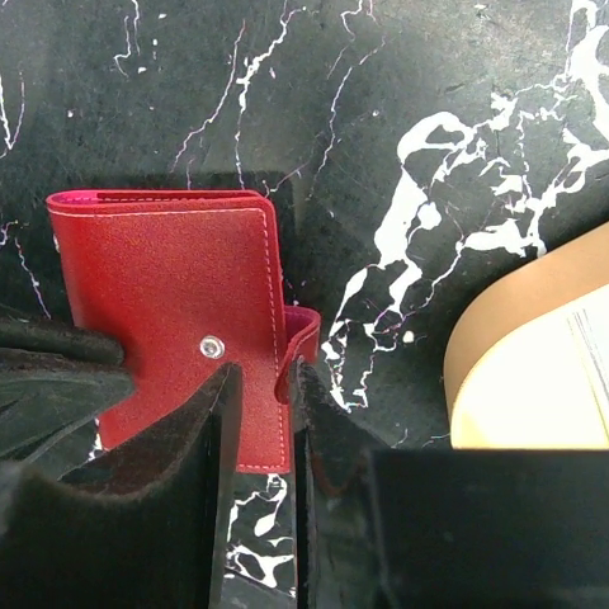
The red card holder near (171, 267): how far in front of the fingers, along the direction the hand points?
4.2 cm
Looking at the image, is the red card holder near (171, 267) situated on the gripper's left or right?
left
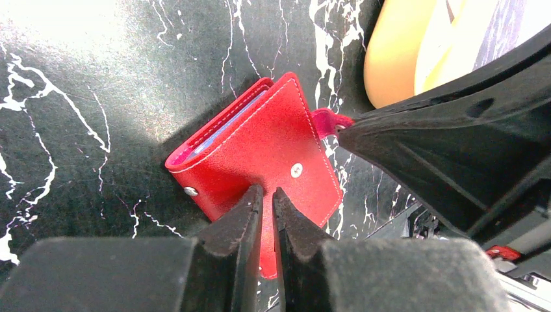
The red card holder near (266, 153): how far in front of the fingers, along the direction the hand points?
1.3 cm
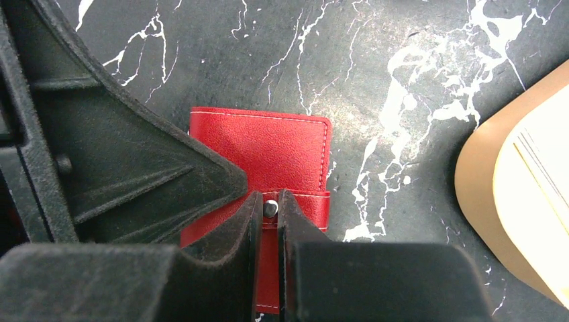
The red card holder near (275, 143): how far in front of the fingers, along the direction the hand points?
2.2 cm
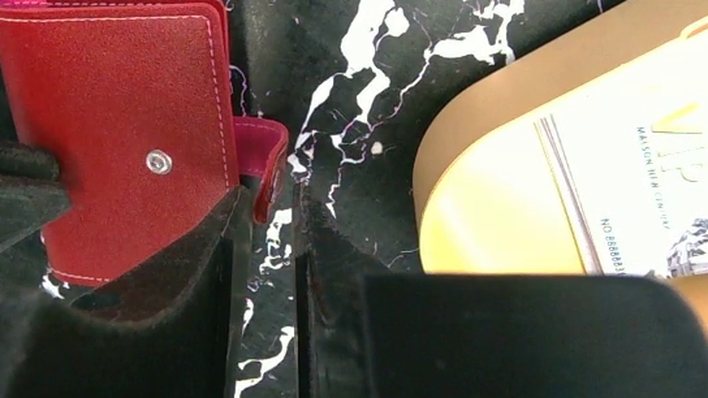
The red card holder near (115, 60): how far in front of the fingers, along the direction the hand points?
4.1 cm
